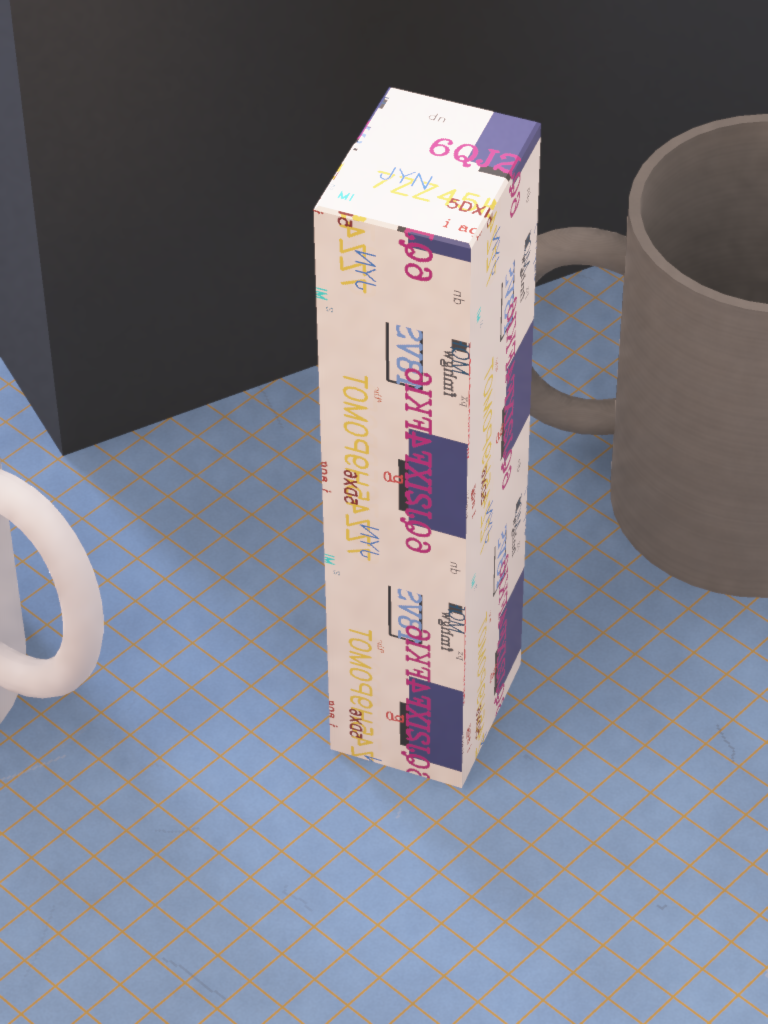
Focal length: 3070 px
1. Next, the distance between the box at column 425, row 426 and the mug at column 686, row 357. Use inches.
4.3 inches
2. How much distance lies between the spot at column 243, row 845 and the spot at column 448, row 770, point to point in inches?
2.2 inches
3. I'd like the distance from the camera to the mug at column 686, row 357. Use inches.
30.9 inches
